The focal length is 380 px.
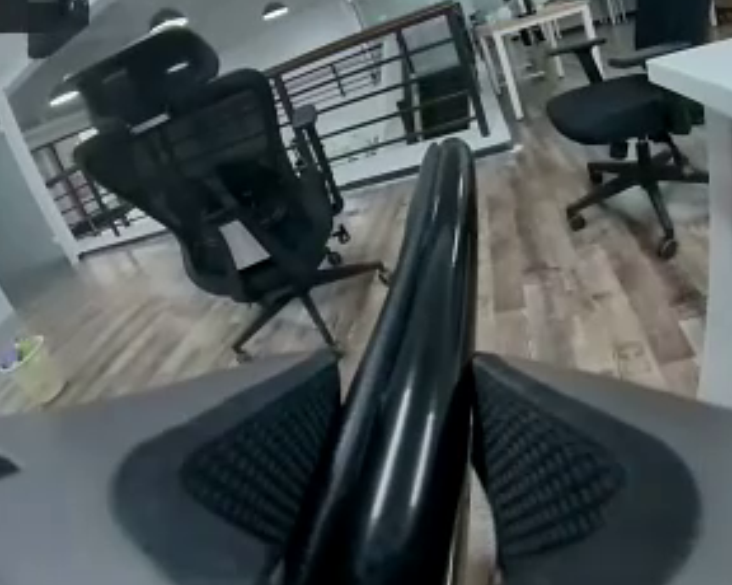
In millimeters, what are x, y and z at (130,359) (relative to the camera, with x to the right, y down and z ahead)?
(-1153, 383, 1849)

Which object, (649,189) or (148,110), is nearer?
(148,110)

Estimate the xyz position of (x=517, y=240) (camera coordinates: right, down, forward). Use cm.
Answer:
(60.1, -18.8, 146.5)

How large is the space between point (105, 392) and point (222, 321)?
25.20 inches

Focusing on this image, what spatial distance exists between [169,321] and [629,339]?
6.778 ft

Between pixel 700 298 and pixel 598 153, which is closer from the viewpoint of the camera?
pixel 700 298

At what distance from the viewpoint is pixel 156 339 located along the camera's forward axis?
1.93 m

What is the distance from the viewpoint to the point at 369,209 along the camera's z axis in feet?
7.58

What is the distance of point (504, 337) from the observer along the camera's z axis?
112.3 centimetres

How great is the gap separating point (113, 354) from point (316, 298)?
1.22 metres

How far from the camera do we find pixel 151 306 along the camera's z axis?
2311mm

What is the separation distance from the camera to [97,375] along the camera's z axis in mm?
1839

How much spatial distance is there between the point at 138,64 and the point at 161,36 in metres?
0.07

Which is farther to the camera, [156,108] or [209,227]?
[209,227]

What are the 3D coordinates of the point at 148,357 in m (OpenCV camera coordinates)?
(-1.033, 0.351, 1.812)

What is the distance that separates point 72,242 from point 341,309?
14.522 feet

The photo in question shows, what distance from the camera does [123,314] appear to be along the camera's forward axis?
2389 millimetres

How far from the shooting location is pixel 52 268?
415.9cm

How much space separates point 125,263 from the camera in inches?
133.24

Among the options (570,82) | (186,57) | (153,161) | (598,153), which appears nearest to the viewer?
(186,57)

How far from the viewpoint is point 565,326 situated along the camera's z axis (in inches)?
41.21

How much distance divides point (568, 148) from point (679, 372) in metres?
1.58

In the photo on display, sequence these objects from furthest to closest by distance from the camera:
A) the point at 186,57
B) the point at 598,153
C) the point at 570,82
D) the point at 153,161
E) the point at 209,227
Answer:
the point at 570,82, the point at 598,153, the point at 209,227, the point at 153,161, the point at 186,57
